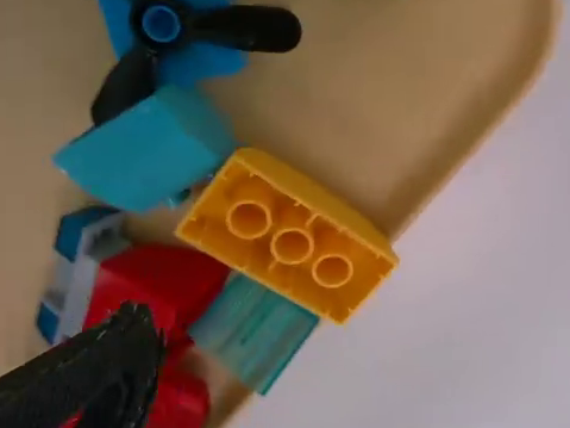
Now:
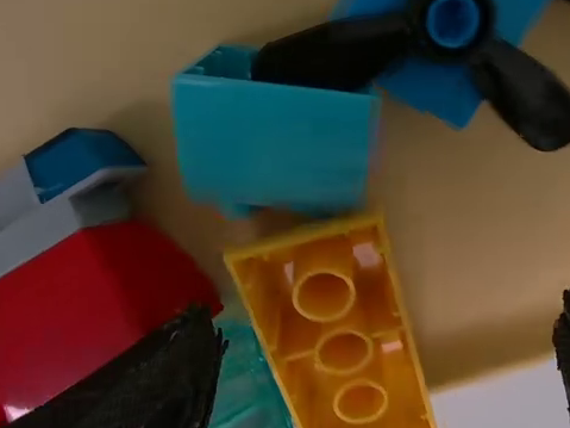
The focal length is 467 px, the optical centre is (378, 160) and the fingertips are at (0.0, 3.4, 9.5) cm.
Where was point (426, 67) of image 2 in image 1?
[178, 56]
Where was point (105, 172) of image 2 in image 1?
[87, 228]
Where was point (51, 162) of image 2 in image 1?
[66, 240]
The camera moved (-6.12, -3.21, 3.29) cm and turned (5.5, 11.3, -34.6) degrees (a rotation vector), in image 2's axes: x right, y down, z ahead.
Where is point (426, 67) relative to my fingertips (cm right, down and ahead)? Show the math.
In image 1: (178, 56)
Lens distortion: small
Without the rotation = (178, 56) rotated by (-5.5, -11.3, 34.6) degrees = (163, -36)
Shift in x = 163 - 426 = -263 px
Pixels from centre = 163 - 378 = -215 px
Depth = (focal length * move right - pixels from centre * move ahead) / shift = (467 * (-6.12) - (-215) * 3.29) / (-263) = (-2858.04 - (-707.35)) / (-263) = -2150.69 / (-263) = 8.2 cm
Right of the camera = (x - centre x) * depth / focal length = (426 - 378) * 8.2 / 467 = 0.8 cm
Down from the camera = (y - centre y) * depth / focal length = (67 - 160) * 8.2 / 467 = -1.6 cm
Offset = (right, down, depth) - fingertips = (0.8, -1.6, 8.2) - (0.0, 3.4, 9.5) = (0.8, -5.0, -1.3) cm
Would closing now pinch that exact spot? no
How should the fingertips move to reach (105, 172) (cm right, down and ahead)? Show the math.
In image 1: (87, 228)
Lens distortion: small
Without the rotation = (87, 228) rotated by (-5.5, -11.3, 34.6) degrees = (-54, 48)
Shift in x = -54 - 105 = -159 px
Pixels from centre = -54 - 378 = -432 px
Depth = (focal length * move right - pixels from centre * move ahead) / shift = (467 * (-6.12) - (-432) * 3.29) / (-159) = (-2858.04 - (-1421.28)) / (-159) = -1436.76 / (-159) = 9.0 cm
Right of the camera = (x - centre x) * depth / focal length = (105 - 378) * 9.0 / 467 = -5.3 cm
Down from the camera = (y - centre y) * depth / focal length = (172 - 160) * 9.0 / 467 = 0.2 cm
Offset = (right, down, depth) - fingertips = (-5.3, 0.2, 9.0) - (0.0, 3.4, 9.5) = (-5.3, -3.2, -0.5) cm
Would closing now pinch that exact spot? no
